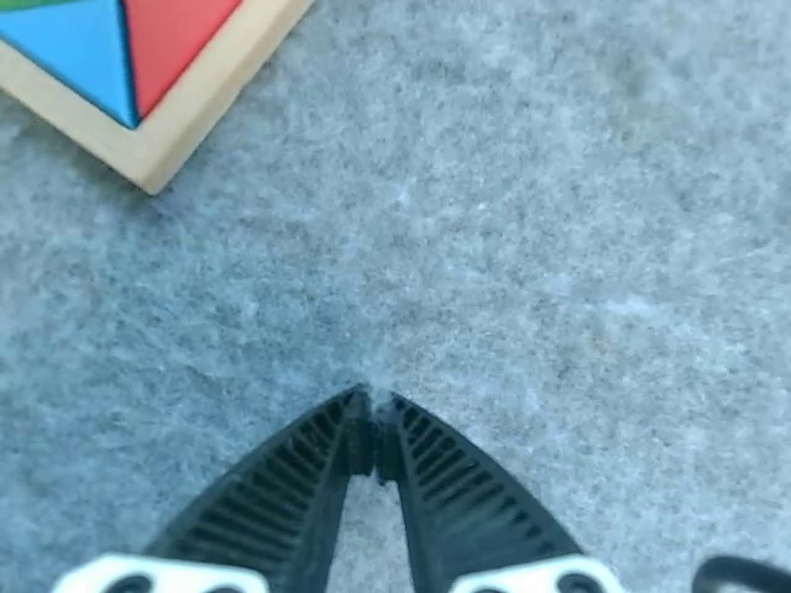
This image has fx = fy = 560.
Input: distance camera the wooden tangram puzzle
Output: I'd say 13.2 centimetres.
